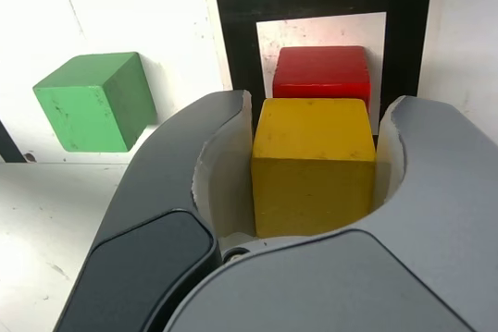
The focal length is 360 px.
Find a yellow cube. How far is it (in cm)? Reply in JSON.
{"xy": [313, 159], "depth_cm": 11.4}
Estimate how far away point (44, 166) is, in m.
0.269
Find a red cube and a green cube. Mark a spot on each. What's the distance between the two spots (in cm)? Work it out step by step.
Red cube: pixel (321, 71), depth: about 15.7 cm
Green cube: pixel (95, 100), depth: about 17.3 cm
Offset in the image plane: about 10.6 cm
Depth offset = 17.3 - 15.7 = 1.6 cm
Total distance = sqrt(offset in the image plane^2 + depth offset^2) = sqrt(10.6^2 + 1.6^2) = 10.7 cm
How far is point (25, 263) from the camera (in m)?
0.359
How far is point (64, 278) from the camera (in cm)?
36.4
